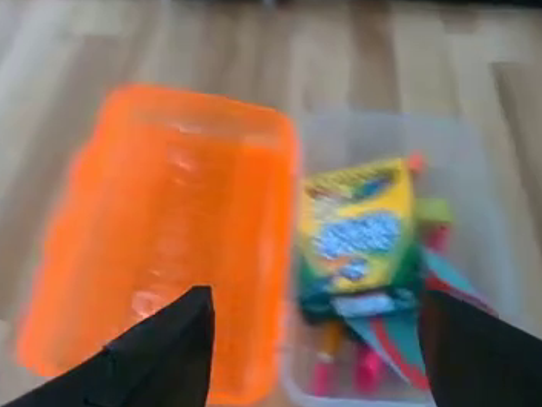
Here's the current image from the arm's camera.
Q1. Which object has less sideways clearance from the picture's left border, the orange lid or the yellow-green crayon pack?
A1. The orange lid.

Q2. With col = int(2 * x / width), which index would the yellow-green crayon pack get, column 1 or column 0?
A2. Column 1.

Q3. Viewing the camera frame through a mirror by mistake, on which side of the gripper would the orange lid seem to be, right or left?
A3. Right.

